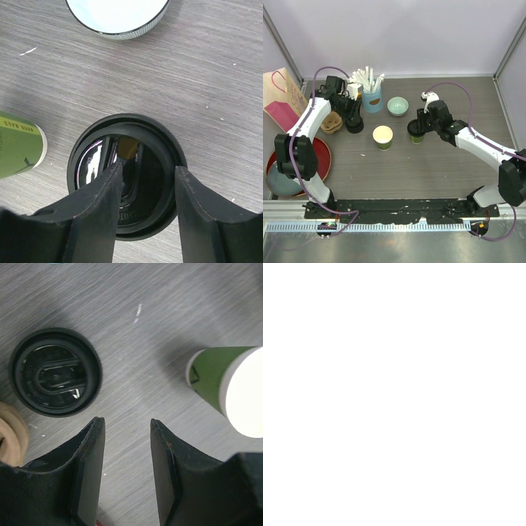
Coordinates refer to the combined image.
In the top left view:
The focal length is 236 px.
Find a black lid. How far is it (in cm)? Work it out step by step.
Position in the image: (153, 138)
Edges: (86, 130), (174, 216)
Span in the image = √((174 − 86)² + (216 − 130)²) = 123 px
True span ≈ 8.7 cm
Distance = focal length × true span ÷ span in the image = 236 × 8.7 ÷ 123 = 16.7 cm
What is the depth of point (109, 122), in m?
0.169
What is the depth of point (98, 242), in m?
0.082
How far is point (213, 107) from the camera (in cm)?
26.7
